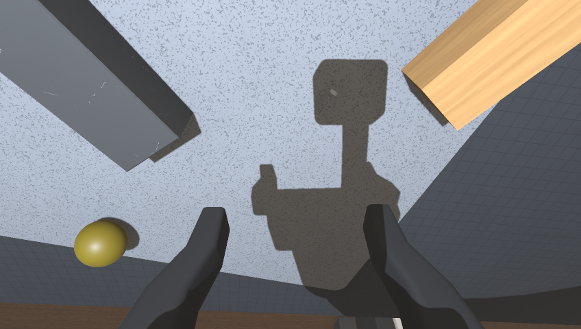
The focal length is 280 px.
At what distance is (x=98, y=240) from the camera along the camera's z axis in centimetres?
24.5

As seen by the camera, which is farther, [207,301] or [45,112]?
[207,301]

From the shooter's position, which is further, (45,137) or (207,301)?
(207,301)

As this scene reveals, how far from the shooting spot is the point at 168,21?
0.572 feet

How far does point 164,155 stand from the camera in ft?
0.77

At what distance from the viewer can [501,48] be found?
155mm

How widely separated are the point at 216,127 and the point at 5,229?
0.25m

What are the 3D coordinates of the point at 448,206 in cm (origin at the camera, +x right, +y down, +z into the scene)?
(15.6, 4.1, 28.0)

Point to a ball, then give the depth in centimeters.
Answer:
(101, 243), 24.5 centimeters

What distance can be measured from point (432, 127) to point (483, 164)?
0.226ft

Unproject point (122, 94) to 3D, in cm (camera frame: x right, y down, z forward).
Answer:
(-9.6, -4.0, 16.2)

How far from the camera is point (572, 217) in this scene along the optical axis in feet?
0.97

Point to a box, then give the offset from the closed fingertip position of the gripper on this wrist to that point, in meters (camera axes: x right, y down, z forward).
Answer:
[89,77], offset (-0.113, -0.072, 0.030)

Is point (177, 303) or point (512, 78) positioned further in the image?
point (512, 78)

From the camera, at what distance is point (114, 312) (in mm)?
1710

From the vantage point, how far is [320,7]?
0.17 metres

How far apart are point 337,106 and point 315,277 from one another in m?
0.23

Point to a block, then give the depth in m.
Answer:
[492,53], 0.157 m

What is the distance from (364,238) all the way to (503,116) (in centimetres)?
16.7

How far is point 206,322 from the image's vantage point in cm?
182.1
